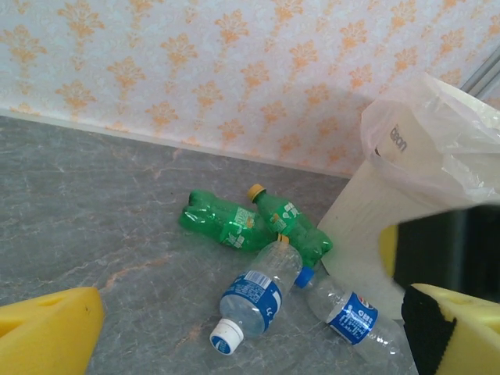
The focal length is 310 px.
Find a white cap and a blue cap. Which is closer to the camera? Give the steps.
White cap: pixel (226, 336), depth ≈ 31.7 cm
Blue cap: pixel (305, 277), depth ≈ 43.0 cm
Compare the depths: 31.7 < 43.0
Answer: white cap
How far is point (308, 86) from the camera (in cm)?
60.7
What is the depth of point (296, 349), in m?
0.387
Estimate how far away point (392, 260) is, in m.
0.179
